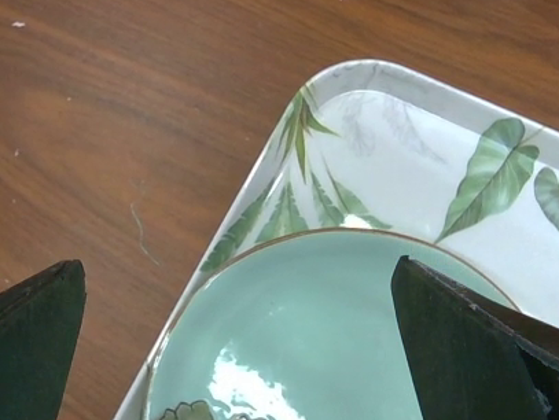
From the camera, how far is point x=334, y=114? approx. 30cm
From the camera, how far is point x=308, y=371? approx. 27cm
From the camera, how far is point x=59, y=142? approx. 32cm
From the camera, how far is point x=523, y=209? approx. 29cm
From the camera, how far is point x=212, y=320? approx. 27cm
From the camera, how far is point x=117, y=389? approx. 29cm
